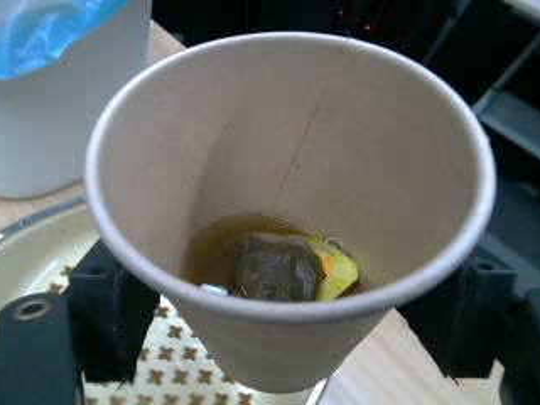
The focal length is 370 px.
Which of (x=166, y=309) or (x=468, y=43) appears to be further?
(x=468, y=43)

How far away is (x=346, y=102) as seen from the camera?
0.302ft

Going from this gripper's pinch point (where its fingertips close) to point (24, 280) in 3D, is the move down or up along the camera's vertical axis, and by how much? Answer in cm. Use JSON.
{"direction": "down", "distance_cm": 3.0}

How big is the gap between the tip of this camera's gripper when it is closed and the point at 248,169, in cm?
1.9

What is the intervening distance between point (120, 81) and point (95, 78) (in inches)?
1.14

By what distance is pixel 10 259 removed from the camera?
154 millimetres

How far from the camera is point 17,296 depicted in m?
0.16

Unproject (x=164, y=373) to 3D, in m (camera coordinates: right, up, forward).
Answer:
(-0.047, -0.077, 0.161)

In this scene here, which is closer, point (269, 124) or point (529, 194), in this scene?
point (269, 124)

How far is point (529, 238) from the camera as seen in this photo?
1662mm

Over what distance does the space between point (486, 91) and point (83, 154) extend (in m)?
1.83

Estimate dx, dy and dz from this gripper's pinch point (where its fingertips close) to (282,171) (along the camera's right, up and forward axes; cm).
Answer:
(0.4, 1.7, 1.0)

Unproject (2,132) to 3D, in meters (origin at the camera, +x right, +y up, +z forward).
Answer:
(-0.192, 0.050, 0.248)

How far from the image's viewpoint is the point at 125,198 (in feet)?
0.24

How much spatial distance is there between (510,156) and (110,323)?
2.25 meters

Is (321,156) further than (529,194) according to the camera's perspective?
No

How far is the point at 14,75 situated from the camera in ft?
0.63

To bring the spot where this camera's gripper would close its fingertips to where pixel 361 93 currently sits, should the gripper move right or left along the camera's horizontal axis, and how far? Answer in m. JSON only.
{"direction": "right", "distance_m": 0.022}

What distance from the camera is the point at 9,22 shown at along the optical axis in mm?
180

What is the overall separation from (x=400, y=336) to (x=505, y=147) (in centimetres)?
195.4

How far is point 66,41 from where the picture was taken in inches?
7.62

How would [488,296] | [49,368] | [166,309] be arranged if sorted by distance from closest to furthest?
[49,368]
[488,296]
[166,309]

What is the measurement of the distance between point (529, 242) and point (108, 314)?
1944mm

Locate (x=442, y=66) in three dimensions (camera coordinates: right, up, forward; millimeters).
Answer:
(876, 693, 1935)

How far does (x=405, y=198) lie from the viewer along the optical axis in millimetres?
89

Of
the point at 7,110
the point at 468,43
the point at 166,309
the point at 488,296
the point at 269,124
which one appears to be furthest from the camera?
the point at 468,43

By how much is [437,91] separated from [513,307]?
0.144 feet
